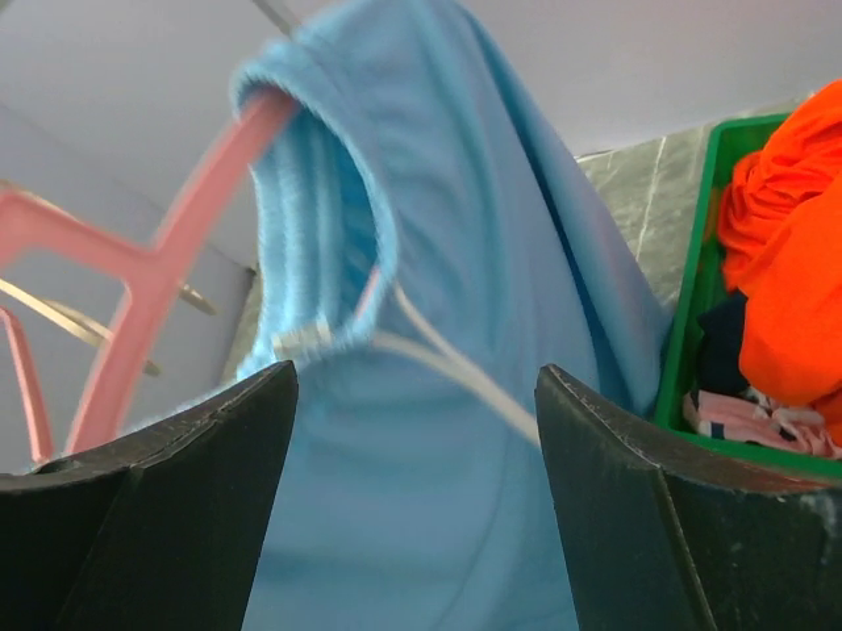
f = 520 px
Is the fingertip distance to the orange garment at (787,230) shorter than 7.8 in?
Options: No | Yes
No
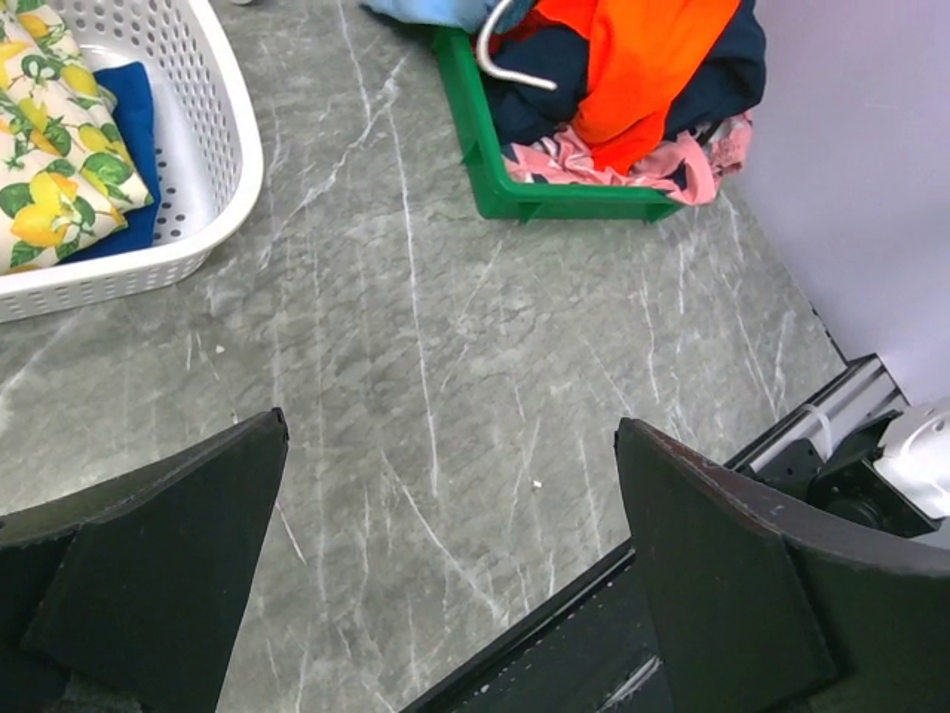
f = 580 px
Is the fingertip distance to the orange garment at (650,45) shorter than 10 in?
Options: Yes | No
No
